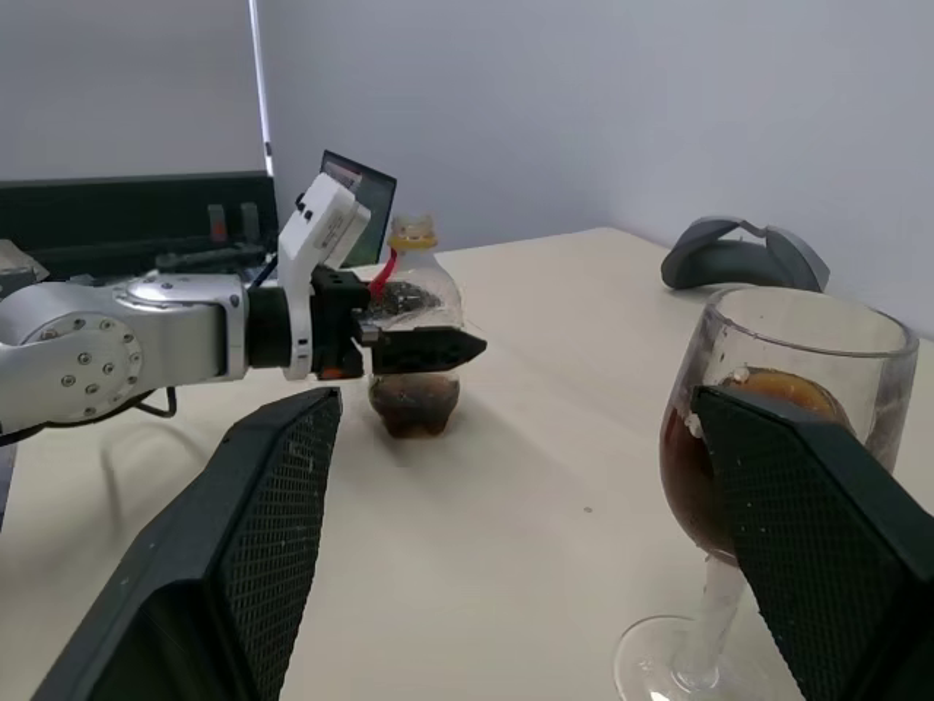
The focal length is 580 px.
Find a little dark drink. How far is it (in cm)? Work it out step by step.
Position in the image: (413, 408)
Edges: (371, 405), (456, 405)
Apparent size = 456 - 371 = 85 px
Actual size: about 5.8 cm
Distance = focal length * actual size / apparent size = 580 * 5.8 / 85 = 39.6 cm
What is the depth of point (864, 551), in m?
0.062
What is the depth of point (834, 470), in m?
0.068
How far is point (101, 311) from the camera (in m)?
0.268
